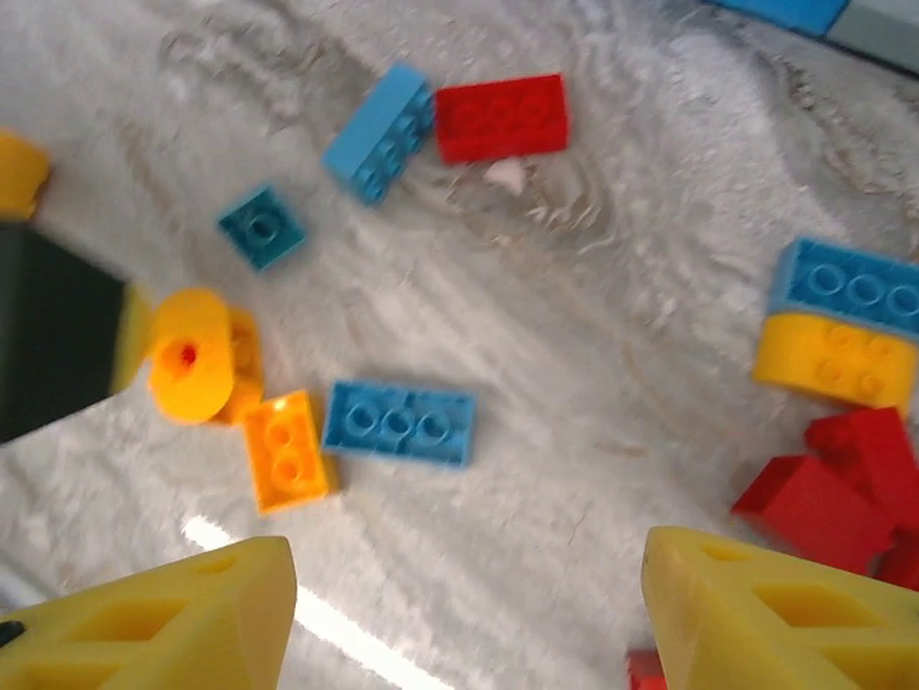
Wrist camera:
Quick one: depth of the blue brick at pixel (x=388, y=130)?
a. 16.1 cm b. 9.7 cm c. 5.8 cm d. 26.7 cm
d.
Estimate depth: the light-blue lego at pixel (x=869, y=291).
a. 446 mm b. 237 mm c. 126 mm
b.
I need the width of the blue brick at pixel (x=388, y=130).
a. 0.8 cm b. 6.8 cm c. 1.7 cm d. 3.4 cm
d.
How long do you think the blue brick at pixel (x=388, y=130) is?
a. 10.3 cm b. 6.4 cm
b.
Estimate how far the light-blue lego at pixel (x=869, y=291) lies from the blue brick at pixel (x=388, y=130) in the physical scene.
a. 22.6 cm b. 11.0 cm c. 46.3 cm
a.
